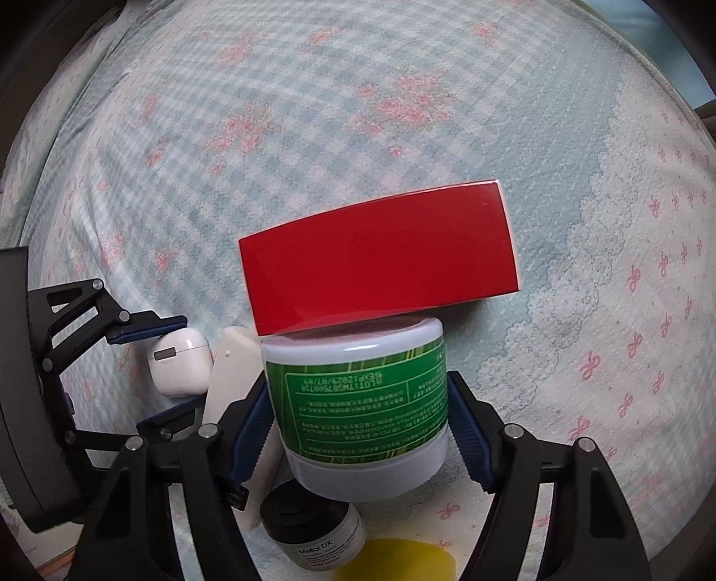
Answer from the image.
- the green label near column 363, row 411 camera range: 7 centimetres.
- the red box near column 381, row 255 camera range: 9 centimetres.
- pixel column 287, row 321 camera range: 10 centimetres.
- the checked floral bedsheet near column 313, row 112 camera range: 13 centimetres.
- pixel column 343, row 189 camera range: 13 centimetres.
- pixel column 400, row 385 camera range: 7 centimetres.
